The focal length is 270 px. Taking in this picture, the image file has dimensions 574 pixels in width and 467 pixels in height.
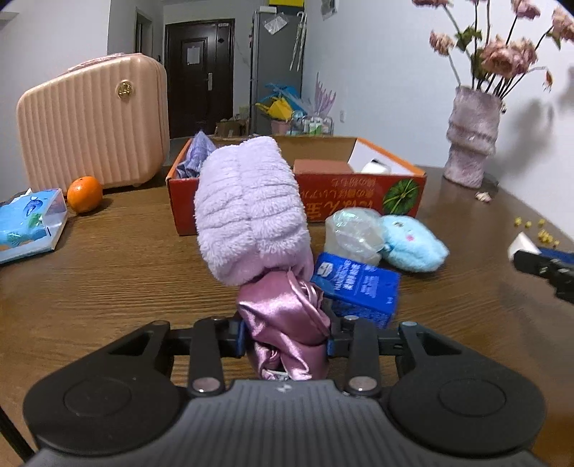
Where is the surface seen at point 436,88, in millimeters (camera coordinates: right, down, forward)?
(594, -600, 817)

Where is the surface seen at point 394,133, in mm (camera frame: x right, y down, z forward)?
(534, -527, 1173)

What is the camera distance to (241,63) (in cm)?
375.5

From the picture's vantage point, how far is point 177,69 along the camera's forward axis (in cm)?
354.9

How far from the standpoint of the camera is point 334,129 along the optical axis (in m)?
1.902

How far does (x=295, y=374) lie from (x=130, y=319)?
0.157 meters

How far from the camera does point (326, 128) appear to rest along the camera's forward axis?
1.899 metres

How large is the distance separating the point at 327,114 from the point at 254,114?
1.057 m

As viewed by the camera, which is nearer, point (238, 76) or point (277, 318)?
point (277, 318)

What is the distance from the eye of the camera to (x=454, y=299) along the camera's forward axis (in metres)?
0.226

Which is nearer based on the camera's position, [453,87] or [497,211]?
[497,211]

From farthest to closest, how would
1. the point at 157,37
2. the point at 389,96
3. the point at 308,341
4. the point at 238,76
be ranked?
the point at 238,76
the point at 157,37
the point at 389,96
the point at 308,341

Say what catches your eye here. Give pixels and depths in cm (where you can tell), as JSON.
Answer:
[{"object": "pink suitcase", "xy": [93, 122], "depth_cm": 32.6}, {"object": "red cardboard box", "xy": [359, 194], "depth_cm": 31.4}, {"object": "blue wipes pack", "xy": [29, 223]}]

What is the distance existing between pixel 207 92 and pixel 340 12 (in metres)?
3.145

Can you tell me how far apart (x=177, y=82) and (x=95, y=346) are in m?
4.755

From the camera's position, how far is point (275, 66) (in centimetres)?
245.2

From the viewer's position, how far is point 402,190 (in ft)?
1.063

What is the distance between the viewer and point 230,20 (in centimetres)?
325.7
